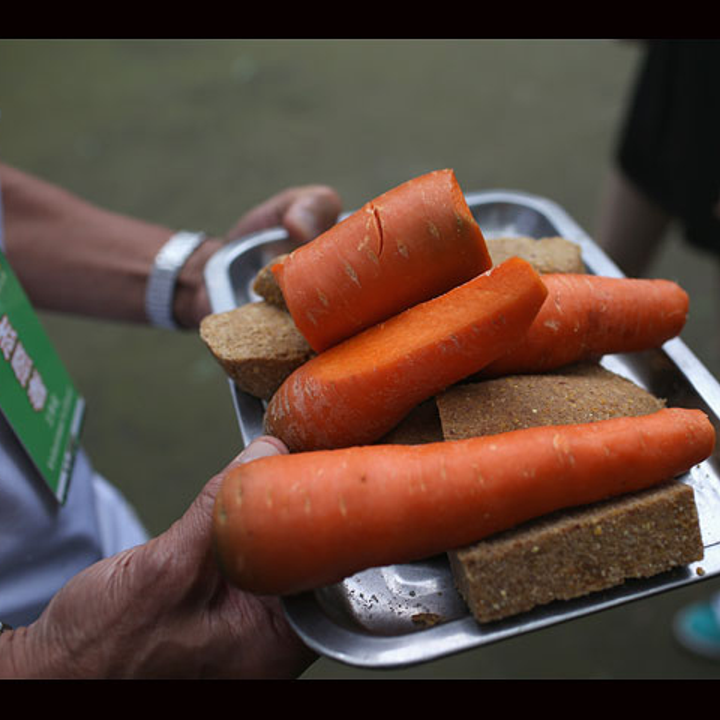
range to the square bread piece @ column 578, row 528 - 381 mm
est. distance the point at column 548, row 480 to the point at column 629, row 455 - 37 mm
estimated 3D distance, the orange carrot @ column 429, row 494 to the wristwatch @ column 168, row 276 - 254 mm
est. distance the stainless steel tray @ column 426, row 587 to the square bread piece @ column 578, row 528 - 69 mm
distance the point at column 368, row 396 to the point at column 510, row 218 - 216 mm
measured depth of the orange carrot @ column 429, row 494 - 381 mm
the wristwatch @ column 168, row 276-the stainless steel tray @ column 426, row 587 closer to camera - the stainless steel tray
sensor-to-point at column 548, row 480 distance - 387 mm
